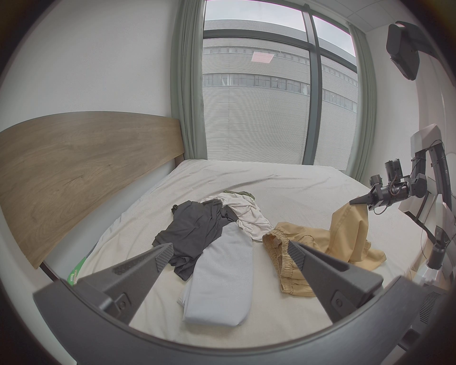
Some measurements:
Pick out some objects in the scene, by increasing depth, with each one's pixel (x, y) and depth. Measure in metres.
1. black garment: [194, 225]; 0.422 m
2. white garment: [251, 220]; 0.467 m

